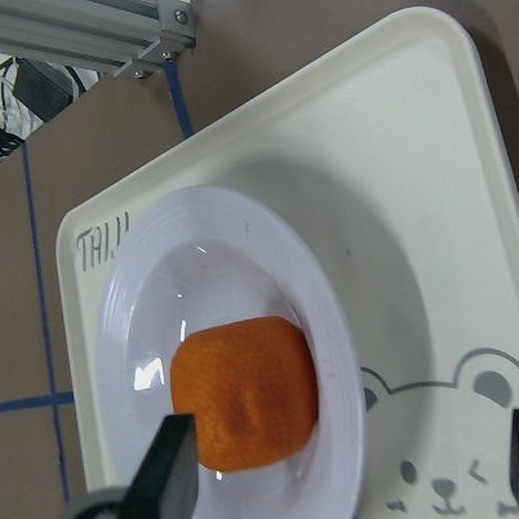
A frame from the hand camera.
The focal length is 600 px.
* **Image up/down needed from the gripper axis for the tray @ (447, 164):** Up.
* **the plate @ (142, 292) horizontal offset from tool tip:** 11.7 cm left.
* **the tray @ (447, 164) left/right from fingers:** 5.1 cm right.
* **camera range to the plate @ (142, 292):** 38.4 cm.
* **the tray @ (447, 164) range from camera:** 26.8 cm.
